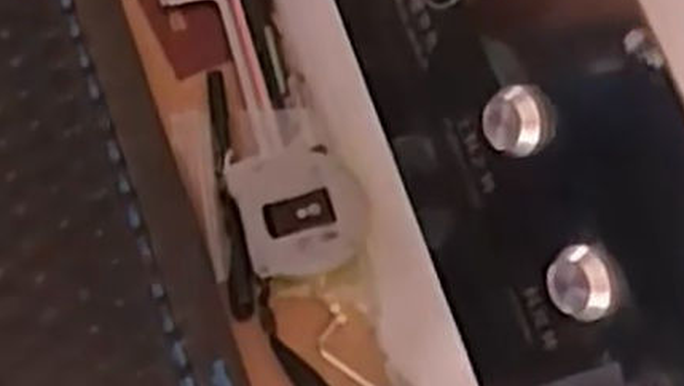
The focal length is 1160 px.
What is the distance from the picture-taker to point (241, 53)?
0.644 meters

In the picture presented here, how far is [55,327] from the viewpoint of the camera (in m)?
0.563

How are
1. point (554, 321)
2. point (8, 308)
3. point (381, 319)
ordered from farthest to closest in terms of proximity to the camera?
1. point (381, 319)
2. point (8, 308)
3. point (554, 321)

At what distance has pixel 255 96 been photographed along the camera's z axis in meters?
0.637

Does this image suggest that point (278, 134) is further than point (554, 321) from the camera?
Yes

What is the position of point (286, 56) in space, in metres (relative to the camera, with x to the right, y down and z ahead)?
(-0.031, -0.075, 0.643)

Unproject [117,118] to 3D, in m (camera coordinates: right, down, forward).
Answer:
(-0.119, -0.039, 0.607)

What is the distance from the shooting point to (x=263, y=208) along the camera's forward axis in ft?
1.929

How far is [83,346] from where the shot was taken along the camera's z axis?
1.845ft

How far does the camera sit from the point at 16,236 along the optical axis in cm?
57.8

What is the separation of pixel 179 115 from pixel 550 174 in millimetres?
207

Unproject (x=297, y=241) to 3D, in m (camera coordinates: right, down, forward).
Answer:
(-0.023, 0.024, 0.585)

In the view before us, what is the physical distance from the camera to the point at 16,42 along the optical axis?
0.615 meters

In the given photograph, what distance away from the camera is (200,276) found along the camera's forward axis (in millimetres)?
593

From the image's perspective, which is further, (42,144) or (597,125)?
(597,125)

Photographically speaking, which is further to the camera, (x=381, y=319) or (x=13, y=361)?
(x=381, y=319)

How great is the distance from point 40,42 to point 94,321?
161mm

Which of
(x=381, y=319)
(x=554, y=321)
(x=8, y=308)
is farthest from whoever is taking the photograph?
(x=381, y=319)

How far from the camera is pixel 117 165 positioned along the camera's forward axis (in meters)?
0.597

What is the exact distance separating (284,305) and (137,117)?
0.128 meters

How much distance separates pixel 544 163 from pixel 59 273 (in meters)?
0.273

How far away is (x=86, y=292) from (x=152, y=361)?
0.161 ft

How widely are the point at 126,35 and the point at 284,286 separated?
16.7 cm
